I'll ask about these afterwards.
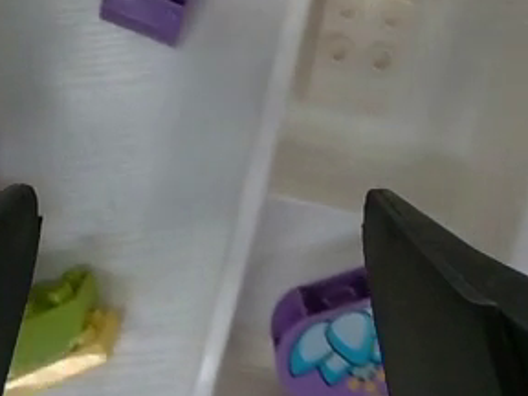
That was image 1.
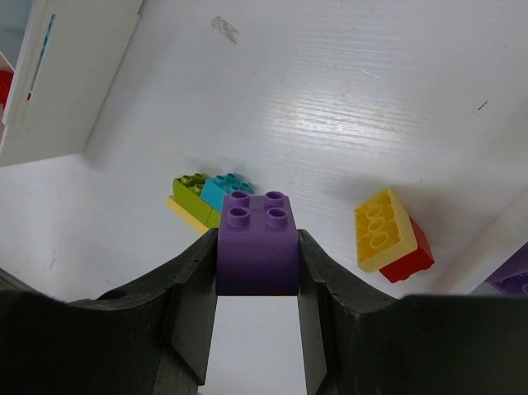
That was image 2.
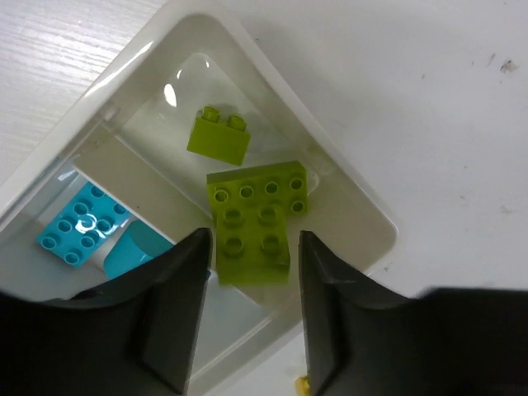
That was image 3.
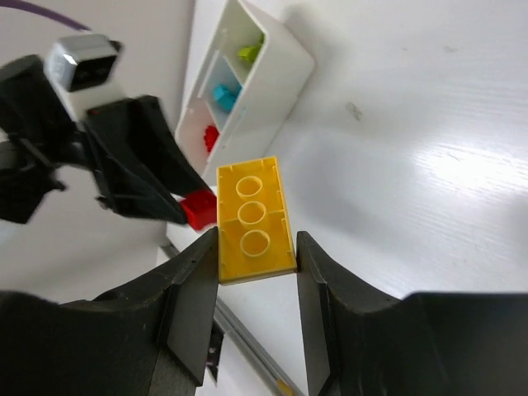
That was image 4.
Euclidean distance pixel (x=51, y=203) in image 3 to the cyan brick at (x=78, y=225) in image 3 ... 3.4 centimeters.
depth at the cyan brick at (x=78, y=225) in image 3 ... 20.1 centimeters.
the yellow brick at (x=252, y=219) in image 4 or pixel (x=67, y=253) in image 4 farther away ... Pixel (x=67, y=253) in image 4.
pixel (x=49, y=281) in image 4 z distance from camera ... 77.0 centimeters.
